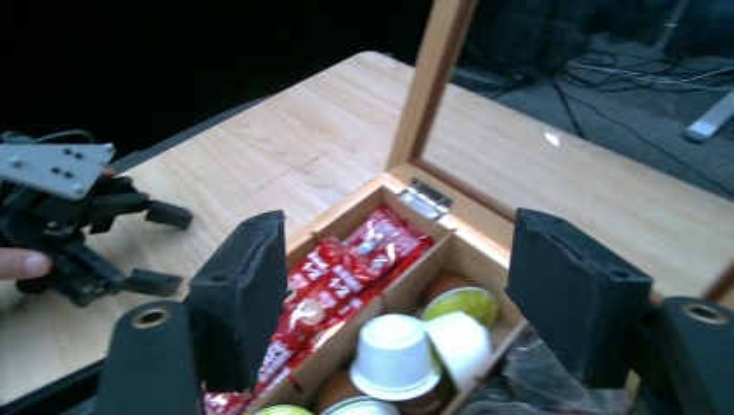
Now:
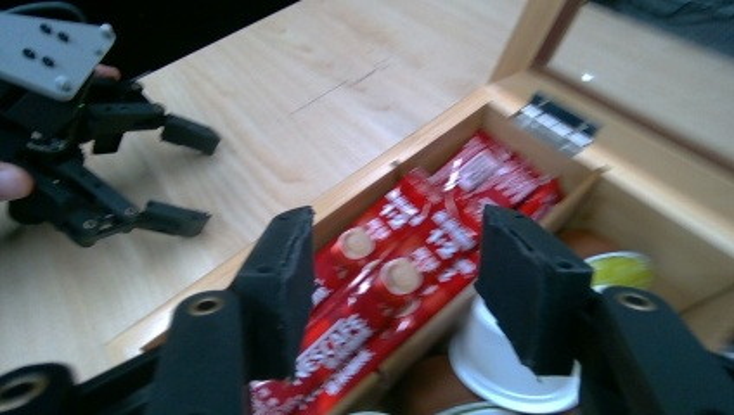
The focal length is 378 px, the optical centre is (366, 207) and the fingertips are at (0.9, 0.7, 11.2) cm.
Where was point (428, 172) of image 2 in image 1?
[341, 237]
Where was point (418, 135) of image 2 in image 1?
[331, 211]
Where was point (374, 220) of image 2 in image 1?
[298, 274]
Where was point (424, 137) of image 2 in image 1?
[336, 212]
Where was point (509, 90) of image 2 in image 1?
[396, 177]
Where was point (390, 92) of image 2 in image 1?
[330, 173]
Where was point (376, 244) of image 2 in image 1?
[298, 291]
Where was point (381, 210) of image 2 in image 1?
[303, 266]
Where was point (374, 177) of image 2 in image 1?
[299, 242]
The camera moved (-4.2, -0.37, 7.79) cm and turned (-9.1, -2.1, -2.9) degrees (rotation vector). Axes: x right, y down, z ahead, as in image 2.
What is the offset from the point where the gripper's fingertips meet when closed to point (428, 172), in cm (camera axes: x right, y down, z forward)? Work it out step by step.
Same point in image 1: (341, 237)
Lens distortion: small
With the camera's turn undone = (341, 237) rotated by (9.1, 2.1, 2.9) degrees = (355, 176)
Parallax in x = 355 − 428 = -73 px
Pixels from centre = 355 − 366 = -11 px
Depth = (focal length × move right − pixels from centre × move ahead) ÷ parallax = (378 × (-4.2) − (-11) × 7.79) ÷ (-73) = (-1587.6 − (-85.69)) ÷ (-73) = -1501.91 ÷ (-73) = 20.6 cm
Right of the camera = (x − centre x) × depth ÷ focal length = (428 − 366) × 20.6 ÷ 378 = 3.4 cm
Down from the camera = (y − centre y) × depth ÷ focal length = (172 − 207) × 20.6 ÷ 378 = -1.9 cm
From the fingertips = (right, down, depth) − fingertips = (3.4, -1.9, 20.6) − (0.9, 0.7, 11.2) = (2.5, -2.6, 9.4) cm
If I closed now, would that point be between the fingertips? no
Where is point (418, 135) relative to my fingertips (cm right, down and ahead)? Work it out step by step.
Same point in image 1: (331, 211)
Lens distortion: small
With the camera's turn undone = (331, 211) rotated by (9.1, 2.1, 2.9) degrees = (346, 149)
Parallax in x = 346 − 418 = -72 px
Pixels from centre = 346 − 366 = -20 px
Depth = (focal length × move right − pixels from centre × move ahead) ÷ parallax = (378 × (-4.2) − (-20) × 7.79) ÷ (-72) = (-1587.6 − (-155.8)) ÷ (-72) = -1431.8 ÷ (-72) = 19.9 cm
Right of the camera = (x − centre x) × depth ÷ focal length = (418 − 366) × 19.9 ÷ 378 = 2.7 cm
Down from the camera = (y − centre y) × depth ÷ focal length = (135 − 207) × 19.9 ÷ 378 = -3.8 cm
From the fingertips = (right, down, depth) − fingertips = (2.7, -3.8, 19.9) − (0.9, 0.7, 11.2) = (1.8, -4.5, 8.7) cm
If I closed now, would that point be between the fingertips? no
